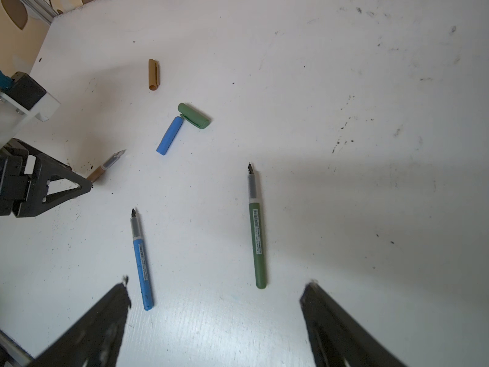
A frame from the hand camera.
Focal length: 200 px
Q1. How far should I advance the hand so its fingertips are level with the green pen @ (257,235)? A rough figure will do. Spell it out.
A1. ten centimetres

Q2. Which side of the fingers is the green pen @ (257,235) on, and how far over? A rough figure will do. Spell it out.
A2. right five centimetres

